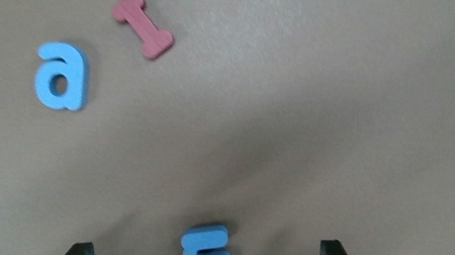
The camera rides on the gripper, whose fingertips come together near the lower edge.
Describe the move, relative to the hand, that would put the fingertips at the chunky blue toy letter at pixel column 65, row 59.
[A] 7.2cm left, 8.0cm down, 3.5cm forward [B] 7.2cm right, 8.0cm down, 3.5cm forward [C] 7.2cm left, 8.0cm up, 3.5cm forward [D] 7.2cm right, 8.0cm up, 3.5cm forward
[C] 7.2cm left, 8.0cm up, 3.5cm forward
